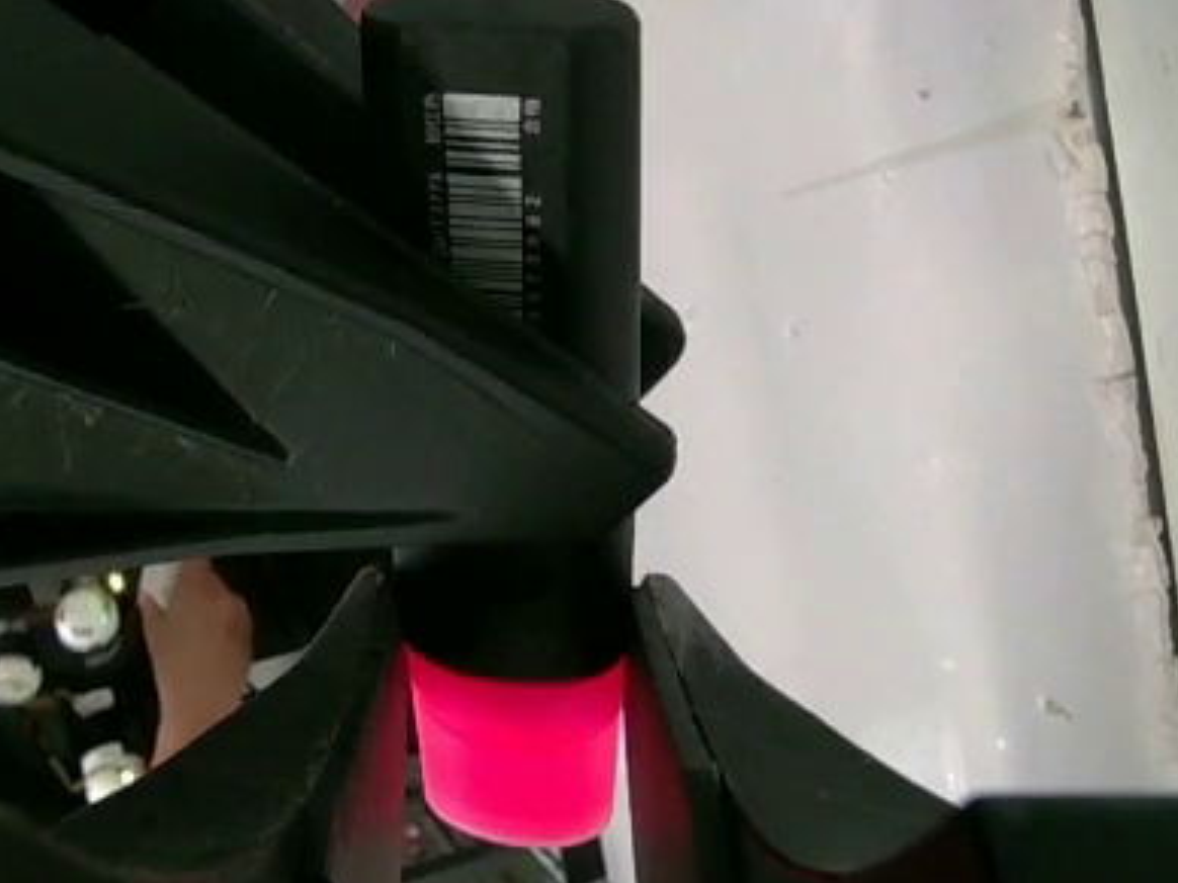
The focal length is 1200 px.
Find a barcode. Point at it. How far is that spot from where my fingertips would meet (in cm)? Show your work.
Where the fingertips would meet: pixel (521, 598), depth ~ 14.9 cm
Barcode: pixel (478, 122), depth ~ 10.4 cm
Forward = object depth - fingertip depth = 10.4 - 14.9 = -4.5 cm
Right of the fingertips ~ -0.3 cm
Down from the fingertips ~ -4.8 cm
Total distance = sqrt(forward**2 + right**2 + down**2) = sqrt((-4.5)**2 + (-0.3)**2 + (-4.8)**2) = 6.6 cm
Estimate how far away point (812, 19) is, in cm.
38.1
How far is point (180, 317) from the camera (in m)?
0.11
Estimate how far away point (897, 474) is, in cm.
38.9
